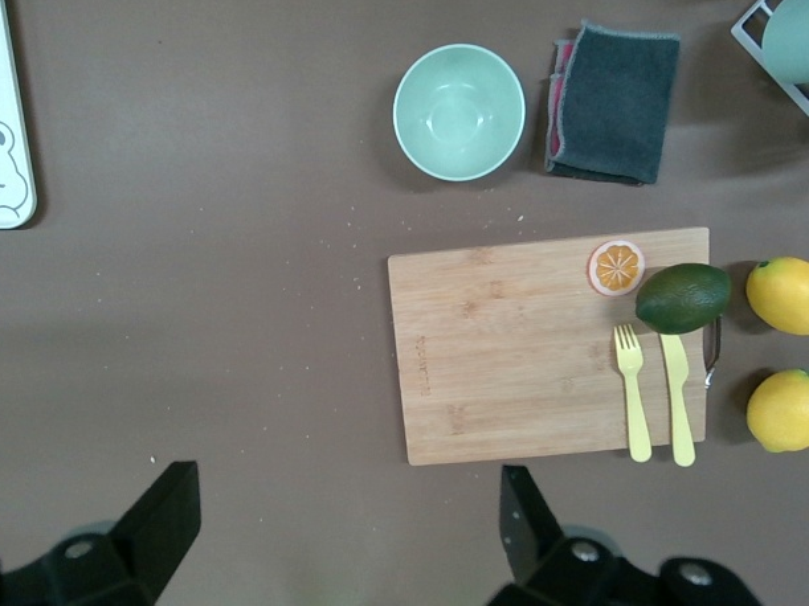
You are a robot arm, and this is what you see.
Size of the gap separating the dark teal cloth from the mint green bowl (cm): 3.2 cm
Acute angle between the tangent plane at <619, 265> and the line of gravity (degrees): 89 deg
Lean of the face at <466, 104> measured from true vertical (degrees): 74 deg
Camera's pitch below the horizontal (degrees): 78 deg
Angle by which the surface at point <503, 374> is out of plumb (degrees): 89 deg
